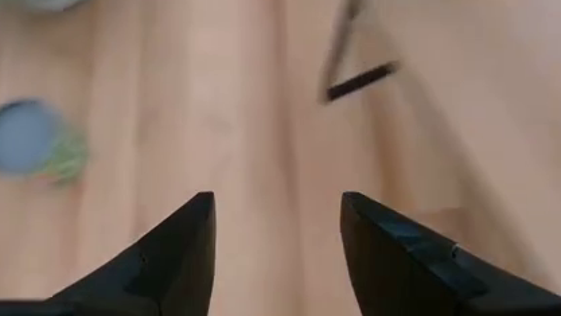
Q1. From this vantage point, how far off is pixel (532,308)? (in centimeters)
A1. 5.0 centimeters

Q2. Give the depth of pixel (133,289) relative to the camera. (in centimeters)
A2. 6.0 centimeters

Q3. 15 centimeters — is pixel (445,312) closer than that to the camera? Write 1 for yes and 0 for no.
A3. 1

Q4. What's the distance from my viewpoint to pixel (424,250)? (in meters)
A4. 0.076 meters

